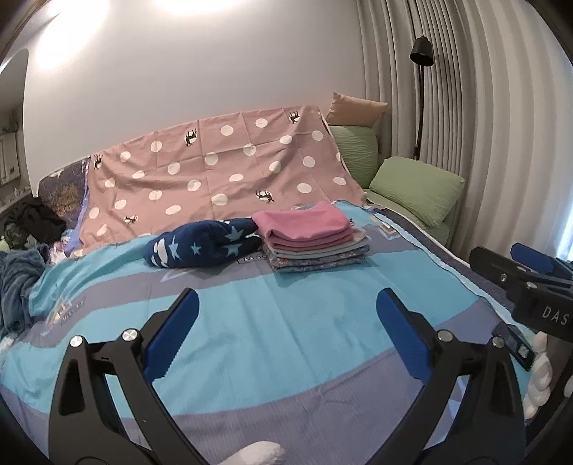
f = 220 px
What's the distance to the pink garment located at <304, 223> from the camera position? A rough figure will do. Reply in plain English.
The camera is separated from the pink garment located at <304, 223> by 50 cm.
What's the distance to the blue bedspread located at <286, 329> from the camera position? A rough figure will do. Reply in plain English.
The camera is separated from the blue bedspread located at <286, 329> by 32 cm.
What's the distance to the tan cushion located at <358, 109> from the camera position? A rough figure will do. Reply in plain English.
The camera is separated from the tan cushion located at <358, 109> by 120 cm.
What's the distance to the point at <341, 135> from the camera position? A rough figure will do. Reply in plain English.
The camera is separated from the point at <341, 135> by 124 cm.
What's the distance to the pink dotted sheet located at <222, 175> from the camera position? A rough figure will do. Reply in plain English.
The camera is separated from the pink dotted sheet located at <222, 175> by 101 cm.
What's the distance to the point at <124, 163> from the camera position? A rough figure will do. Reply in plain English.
The camera is separated from the point at <124, 163> by 92 cm.
